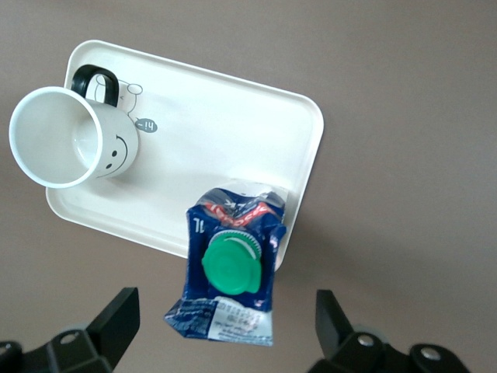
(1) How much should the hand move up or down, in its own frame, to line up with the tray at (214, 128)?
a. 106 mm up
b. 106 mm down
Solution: a. 106 mm up
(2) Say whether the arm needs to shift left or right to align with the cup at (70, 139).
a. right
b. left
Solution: b. left
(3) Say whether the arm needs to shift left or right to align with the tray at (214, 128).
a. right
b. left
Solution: b. left
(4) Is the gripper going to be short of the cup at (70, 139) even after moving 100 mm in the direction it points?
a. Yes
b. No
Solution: a. Yes
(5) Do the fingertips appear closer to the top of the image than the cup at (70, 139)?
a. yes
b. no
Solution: b. no
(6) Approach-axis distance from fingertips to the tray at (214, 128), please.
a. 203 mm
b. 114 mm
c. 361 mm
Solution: a. 203 mm
